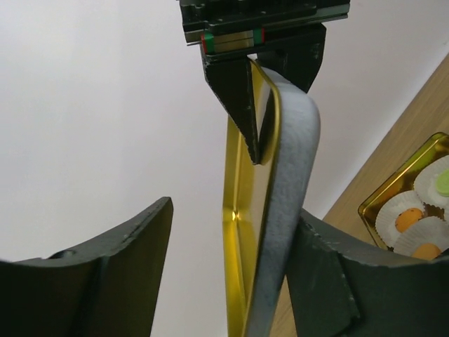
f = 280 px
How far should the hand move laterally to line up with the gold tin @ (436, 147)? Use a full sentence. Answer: The lateral shift required before the jaws line up with the gold tin @ (436, 147) is 31.8 centimeters to the right.
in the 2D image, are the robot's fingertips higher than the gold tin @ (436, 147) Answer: No.
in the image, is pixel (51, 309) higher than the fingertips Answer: No.
